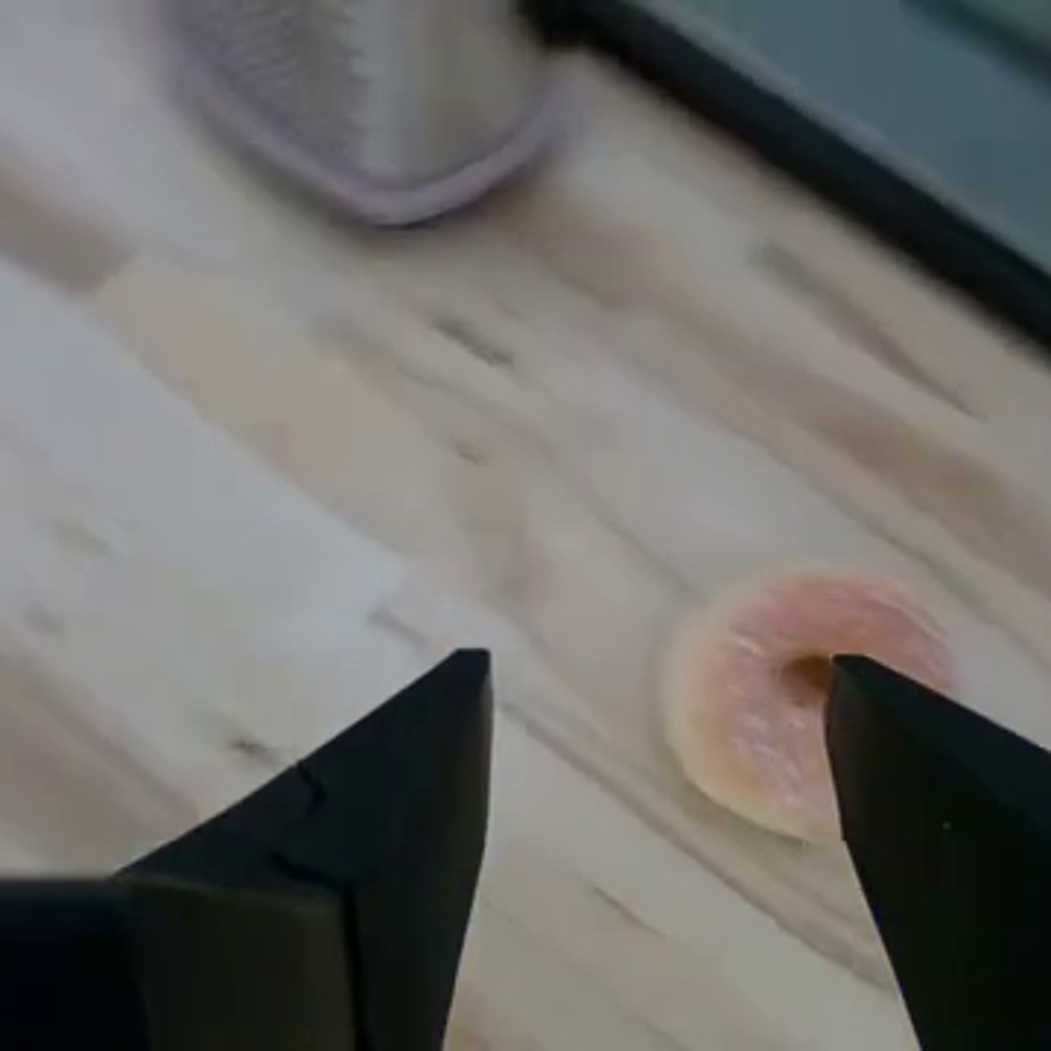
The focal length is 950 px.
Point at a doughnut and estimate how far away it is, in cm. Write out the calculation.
Location: (786, 696)
Opposite edges: (712, 800), (874, 575)
Apparent span = √((874 − 712)² + (800 − 575)²) = 277 px
Physical span ≈ 8.6 cm
Depth = focal length × physical span / apparent span = 950 × 8.6 / 277 = 29.5 cm
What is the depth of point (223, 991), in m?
0.044
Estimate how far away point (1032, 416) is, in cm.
36.8
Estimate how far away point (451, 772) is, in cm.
8.3
